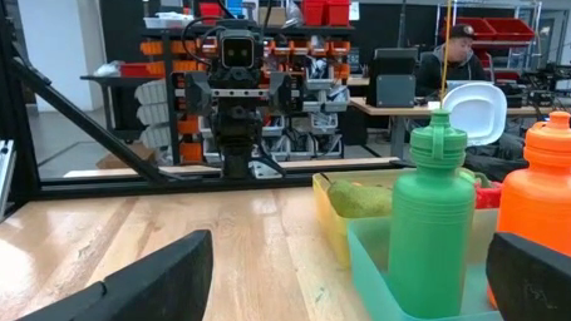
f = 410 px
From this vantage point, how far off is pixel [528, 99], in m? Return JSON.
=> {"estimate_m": 2.393}
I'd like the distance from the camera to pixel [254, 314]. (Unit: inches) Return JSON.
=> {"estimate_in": 15.6}
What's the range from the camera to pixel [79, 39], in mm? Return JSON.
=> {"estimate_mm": 4887}
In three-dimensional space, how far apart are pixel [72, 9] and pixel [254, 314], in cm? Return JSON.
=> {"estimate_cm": 537.1}
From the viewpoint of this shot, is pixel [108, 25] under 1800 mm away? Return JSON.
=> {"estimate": false}
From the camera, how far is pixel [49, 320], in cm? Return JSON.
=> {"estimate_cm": 6.1}
